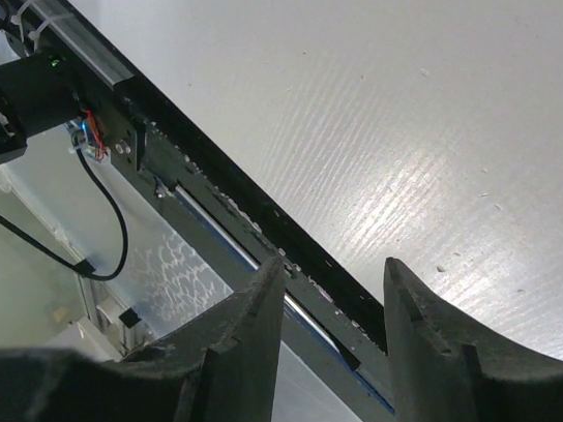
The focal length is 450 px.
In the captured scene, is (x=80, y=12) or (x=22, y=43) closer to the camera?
(x=80, y=12)

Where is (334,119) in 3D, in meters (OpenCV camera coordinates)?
(0.030, -0.051, 0.247)

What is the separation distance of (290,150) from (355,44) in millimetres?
92

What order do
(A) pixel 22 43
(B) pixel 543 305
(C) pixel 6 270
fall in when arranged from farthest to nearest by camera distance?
(C) pixel 6 270
(A) pixel 22 43
(B) pixel 543 305

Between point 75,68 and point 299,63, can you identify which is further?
point 75,68

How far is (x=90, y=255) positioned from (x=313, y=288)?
22.36 inches

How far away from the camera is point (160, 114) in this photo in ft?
1.294

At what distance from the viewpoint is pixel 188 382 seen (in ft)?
0.175

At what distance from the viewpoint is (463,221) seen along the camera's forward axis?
221 millimetres

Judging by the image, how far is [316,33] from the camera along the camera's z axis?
0.225m

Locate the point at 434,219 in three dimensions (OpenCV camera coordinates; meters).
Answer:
(0.083, 0.005, 0.234)

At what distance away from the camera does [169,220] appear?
47.2cm

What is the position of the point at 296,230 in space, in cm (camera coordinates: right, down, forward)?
(1.2, 1.4, 33.9)

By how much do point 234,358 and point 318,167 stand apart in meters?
0.212

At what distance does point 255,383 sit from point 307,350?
0.341 meters

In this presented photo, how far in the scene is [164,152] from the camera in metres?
0.409

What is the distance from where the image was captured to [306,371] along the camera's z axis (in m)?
0.450

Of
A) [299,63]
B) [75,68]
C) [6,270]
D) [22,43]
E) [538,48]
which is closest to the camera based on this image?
[538,48]

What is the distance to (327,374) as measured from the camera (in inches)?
16.40

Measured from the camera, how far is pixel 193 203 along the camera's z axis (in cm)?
42.4

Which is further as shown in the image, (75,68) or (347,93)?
(75,68)

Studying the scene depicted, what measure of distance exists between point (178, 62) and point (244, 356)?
0.926ft

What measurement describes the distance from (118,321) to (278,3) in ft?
2.372
